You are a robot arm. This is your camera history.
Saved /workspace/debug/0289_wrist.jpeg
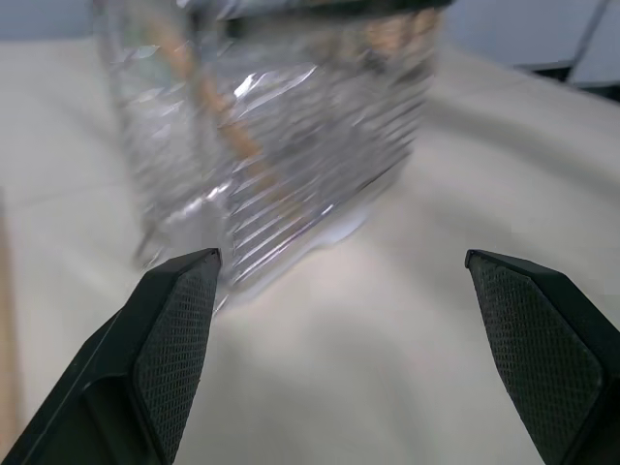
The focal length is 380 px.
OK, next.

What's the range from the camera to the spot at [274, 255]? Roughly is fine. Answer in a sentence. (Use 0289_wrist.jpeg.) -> It's about 22 cm away.
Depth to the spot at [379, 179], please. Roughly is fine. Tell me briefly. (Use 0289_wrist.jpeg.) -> Roughly 30 cm from the viewpoint.
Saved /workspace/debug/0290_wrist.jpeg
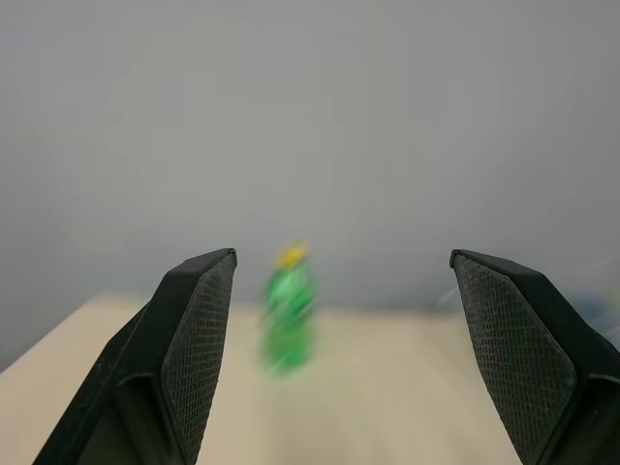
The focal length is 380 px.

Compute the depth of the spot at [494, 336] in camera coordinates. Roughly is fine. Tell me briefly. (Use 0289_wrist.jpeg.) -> Roughly 9 cm.
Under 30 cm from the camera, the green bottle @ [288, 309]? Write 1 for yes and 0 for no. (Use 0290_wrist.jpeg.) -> 0
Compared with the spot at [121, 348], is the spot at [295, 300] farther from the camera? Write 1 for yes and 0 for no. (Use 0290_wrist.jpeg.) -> 1
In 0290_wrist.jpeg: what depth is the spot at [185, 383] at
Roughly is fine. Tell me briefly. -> 7 cm or so.
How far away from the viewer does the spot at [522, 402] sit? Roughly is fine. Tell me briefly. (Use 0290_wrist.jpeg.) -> 7 cm, roughly.
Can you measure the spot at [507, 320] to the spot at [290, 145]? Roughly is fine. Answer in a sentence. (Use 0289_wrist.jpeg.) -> It comes to 14 cm.
